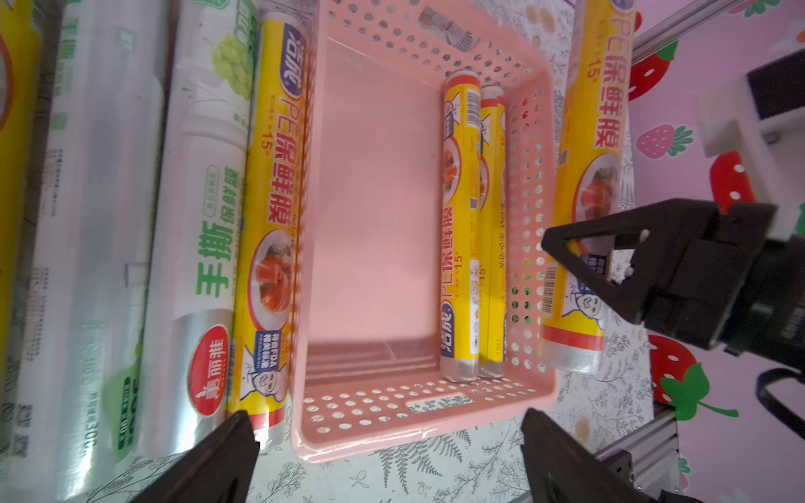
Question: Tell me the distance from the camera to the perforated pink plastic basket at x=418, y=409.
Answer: 8.5 in

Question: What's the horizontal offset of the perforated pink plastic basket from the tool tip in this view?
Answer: Right: 0.7 in

